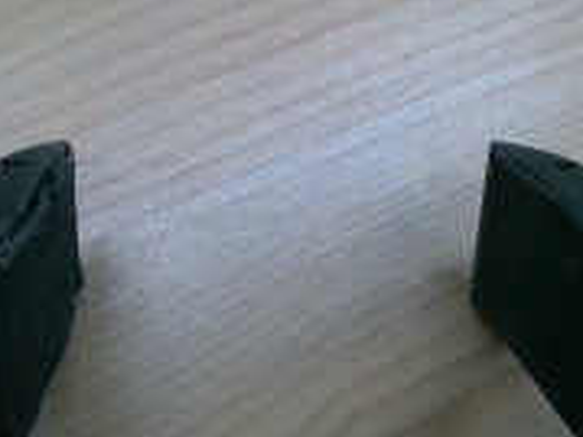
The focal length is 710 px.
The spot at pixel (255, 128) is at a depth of 0.12 m.
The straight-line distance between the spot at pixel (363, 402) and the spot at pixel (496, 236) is 0.03 m.
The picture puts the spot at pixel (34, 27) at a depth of 0.12 m.
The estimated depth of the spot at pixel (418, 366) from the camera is 0.11 m.
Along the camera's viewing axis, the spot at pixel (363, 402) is 0.10 m out.
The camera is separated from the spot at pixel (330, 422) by 0.10 m.
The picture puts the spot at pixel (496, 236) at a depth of 0.09 m.
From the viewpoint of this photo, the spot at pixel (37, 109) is 0.12 m away.
